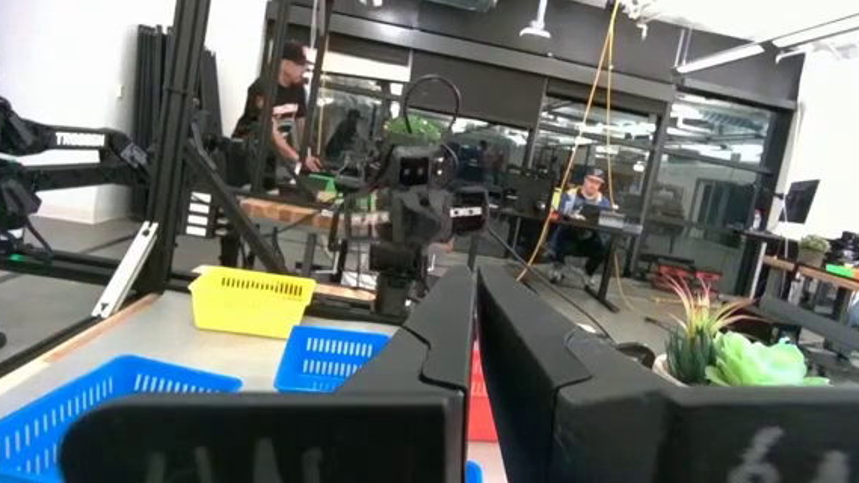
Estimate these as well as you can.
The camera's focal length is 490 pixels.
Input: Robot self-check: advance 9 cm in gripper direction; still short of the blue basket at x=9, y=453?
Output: Yes
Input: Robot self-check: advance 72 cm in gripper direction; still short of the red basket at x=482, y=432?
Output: No
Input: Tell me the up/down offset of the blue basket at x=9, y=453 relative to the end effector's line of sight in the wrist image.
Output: 19.7 cm down
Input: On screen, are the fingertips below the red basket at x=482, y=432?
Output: No
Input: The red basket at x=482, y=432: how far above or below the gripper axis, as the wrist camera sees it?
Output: 33.6 cm down
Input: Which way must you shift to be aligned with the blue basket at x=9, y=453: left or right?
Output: Left
